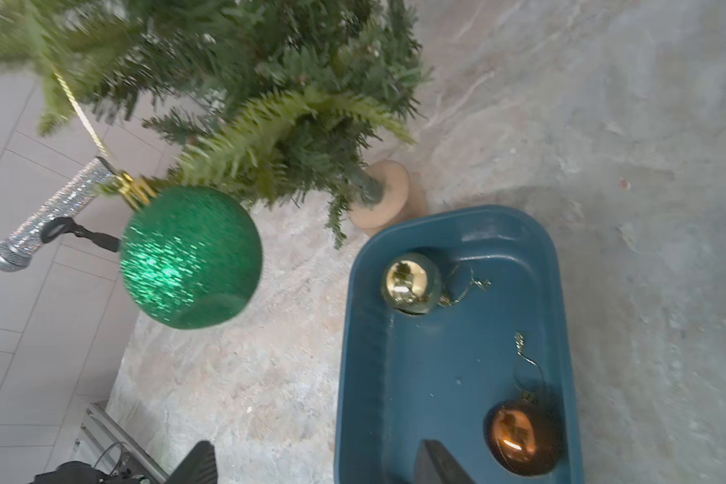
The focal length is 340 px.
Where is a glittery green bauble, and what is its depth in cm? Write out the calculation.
Pixel: (190, 237)
Endpoints: (121, 257), (261, 257)
Apparent size = 261 − 121 = 140 px
Actual size ≈ 5.3 cm
Distance from the camera = focal length × actual size / apparent size = 340 × 5.3 / 140 = 12.9 cm
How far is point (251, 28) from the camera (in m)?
0.166
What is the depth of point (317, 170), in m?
0.190
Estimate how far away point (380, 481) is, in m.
0.297
